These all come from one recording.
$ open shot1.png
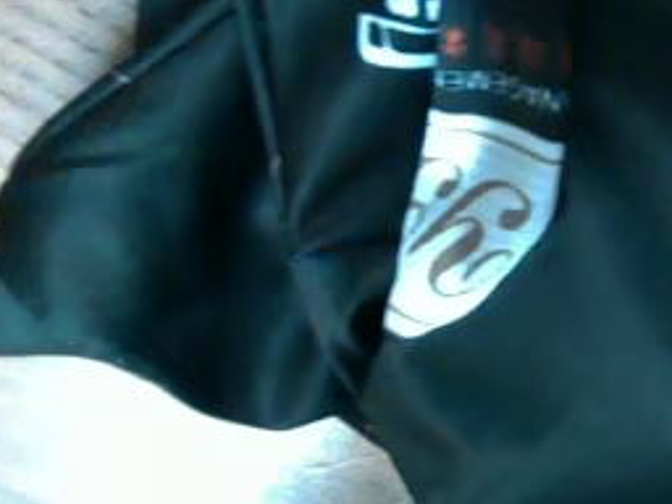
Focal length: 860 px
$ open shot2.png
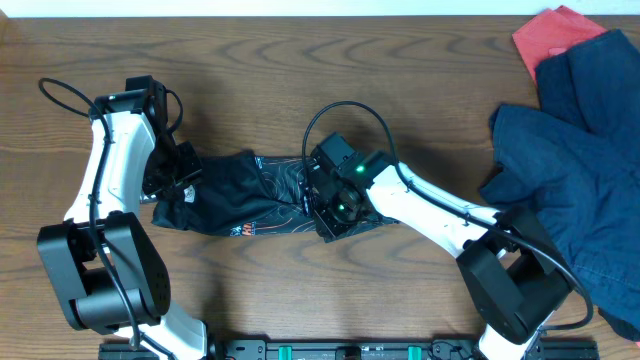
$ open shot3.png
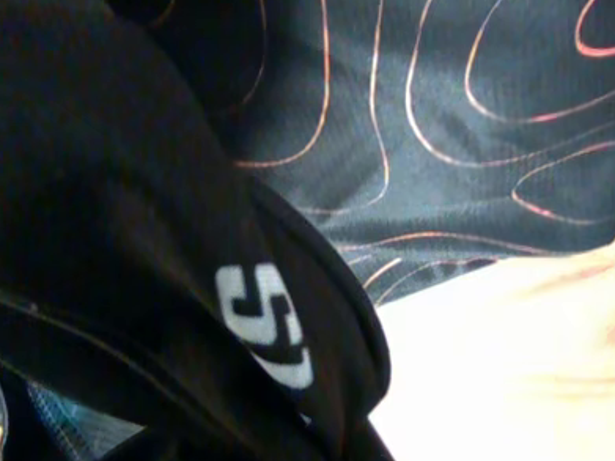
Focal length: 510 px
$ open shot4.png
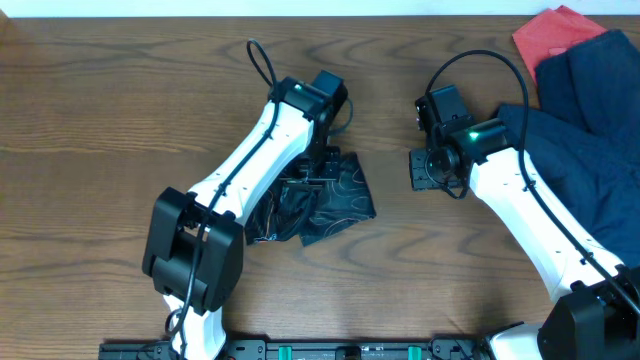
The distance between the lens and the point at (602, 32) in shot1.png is 121 mm.
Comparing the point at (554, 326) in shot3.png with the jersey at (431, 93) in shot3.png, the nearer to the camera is the jersey at (431, 93) in shot3.png.
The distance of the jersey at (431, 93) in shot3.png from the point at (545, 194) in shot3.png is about 51 mm.
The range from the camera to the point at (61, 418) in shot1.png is 214 mm.
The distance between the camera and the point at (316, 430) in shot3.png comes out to 80 mm.
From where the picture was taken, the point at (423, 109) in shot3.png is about 147 mm away.
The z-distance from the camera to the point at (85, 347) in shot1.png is 150 mm.
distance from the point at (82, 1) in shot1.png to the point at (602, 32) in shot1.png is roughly 93 mm
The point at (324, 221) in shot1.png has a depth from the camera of 137 mm.
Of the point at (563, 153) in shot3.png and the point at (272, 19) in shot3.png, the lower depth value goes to the point at (272, 19) in shot3.png.
